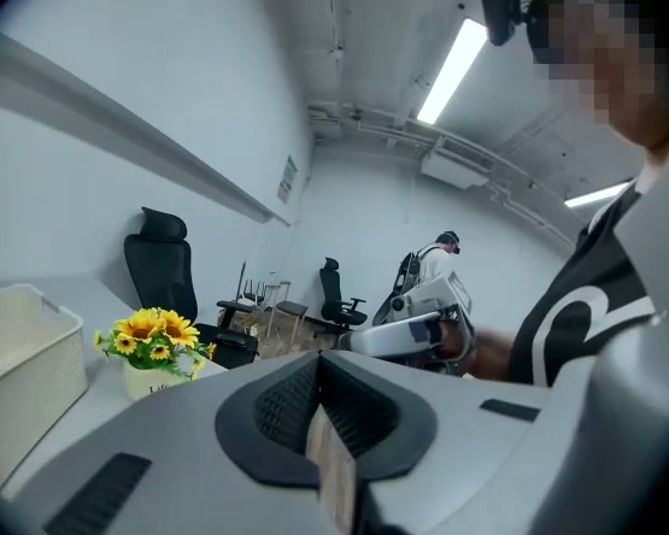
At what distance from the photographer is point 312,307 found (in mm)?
2722

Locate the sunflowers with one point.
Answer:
(152,336)

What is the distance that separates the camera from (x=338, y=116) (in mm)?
1959

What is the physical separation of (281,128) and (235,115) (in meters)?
0.734

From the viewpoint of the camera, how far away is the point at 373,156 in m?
2.628

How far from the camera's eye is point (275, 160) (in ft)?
5.237

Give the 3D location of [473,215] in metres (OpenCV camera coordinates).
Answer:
(2.402, -0.888, 2.690)

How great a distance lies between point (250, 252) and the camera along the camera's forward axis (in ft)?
6.172

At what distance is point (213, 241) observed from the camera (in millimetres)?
1261

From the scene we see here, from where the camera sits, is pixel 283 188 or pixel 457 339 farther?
pixel 283 188

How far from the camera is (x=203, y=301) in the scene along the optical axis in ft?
4.210

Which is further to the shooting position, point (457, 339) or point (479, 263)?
point (479, 263)

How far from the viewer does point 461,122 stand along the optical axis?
1.632 meters

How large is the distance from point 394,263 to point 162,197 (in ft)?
9.031

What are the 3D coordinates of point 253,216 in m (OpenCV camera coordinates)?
(-0.853, -0.549, 1.770)

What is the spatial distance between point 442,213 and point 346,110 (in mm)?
2108

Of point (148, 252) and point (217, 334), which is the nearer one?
point (148, 252)

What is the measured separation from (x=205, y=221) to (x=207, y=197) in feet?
0.581

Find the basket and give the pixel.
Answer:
(1, 350)
